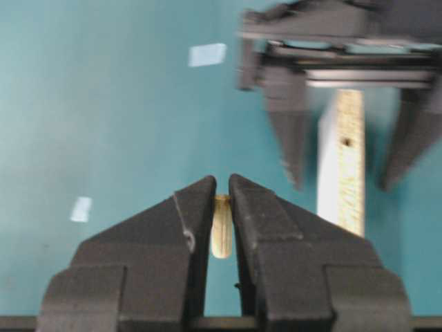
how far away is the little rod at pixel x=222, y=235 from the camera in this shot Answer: 144 millimeters
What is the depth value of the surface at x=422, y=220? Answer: 300 millimeters
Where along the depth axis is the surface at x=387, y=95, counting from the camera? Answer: 329 millimeters
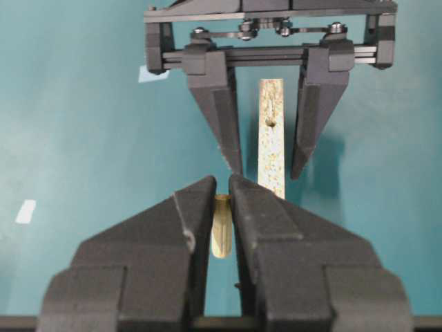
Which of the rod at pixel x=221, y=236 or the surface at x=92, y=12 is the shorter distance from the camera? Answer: the rod at pixel x=221, y=236
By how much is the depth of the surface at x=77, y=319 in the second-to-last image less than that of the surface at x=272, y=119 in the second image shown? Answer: 204 millimeters
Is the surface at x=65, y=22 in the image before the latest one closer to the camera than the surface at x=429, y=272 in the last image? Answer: no
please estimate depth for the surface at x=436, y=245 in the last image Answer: 276 millimeters
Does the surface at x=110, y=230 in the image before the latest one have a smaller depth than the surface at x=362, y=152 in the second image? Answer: yes
